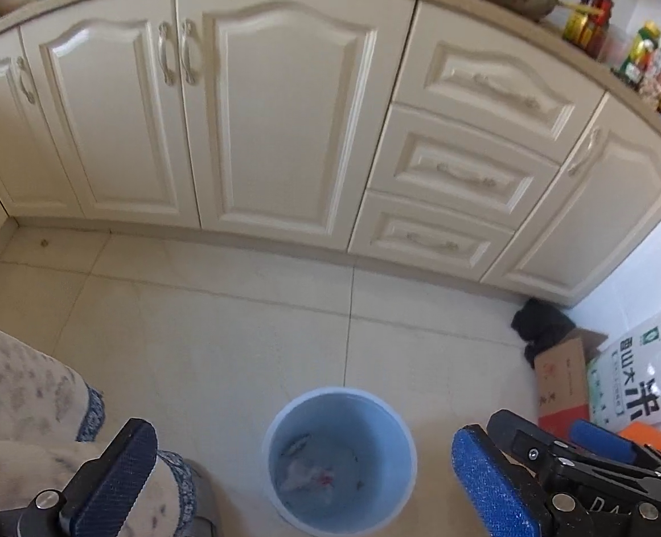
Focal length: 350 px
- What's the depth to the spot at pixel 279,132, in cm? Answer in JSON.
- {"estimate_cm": 63.8}
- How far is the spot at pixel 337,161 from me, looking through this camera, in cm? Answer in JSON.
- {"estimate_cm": 68.3}
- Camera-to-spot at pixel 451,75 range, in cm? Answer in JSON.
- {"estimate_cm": 52.0}
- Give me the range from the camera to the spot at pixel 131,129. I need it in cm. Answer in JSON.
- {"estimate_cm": 61.7}
